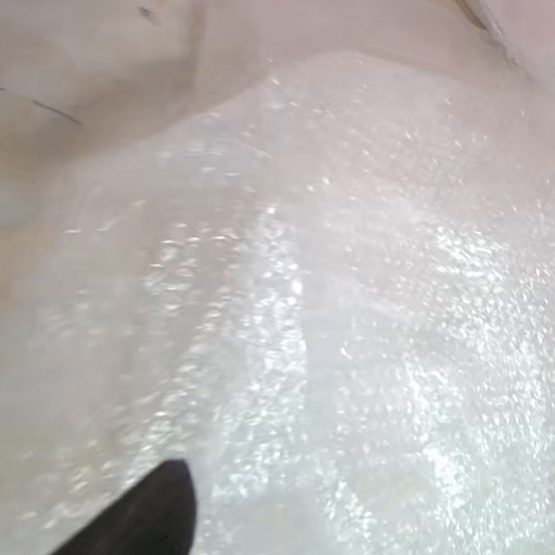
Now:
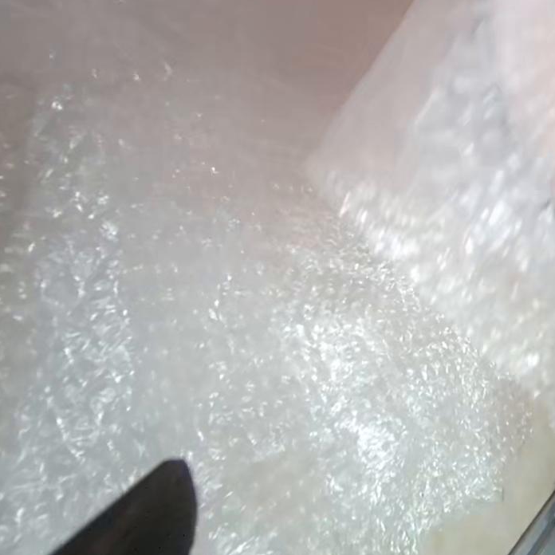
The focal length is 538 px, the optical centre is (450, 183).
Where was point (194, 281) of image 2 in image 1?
[328, 328]
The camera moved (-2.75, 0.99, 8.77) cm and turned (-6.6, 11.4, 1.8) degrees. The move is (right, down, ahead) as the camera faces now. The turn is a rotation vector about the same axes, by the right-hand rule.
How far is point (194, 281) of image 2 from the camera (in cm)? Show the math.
Same point in image 1: (328, 328)
Lens distortion: small, but non-square pixels can throw off triangulation
Depth by eye ≈ 24.0 cm
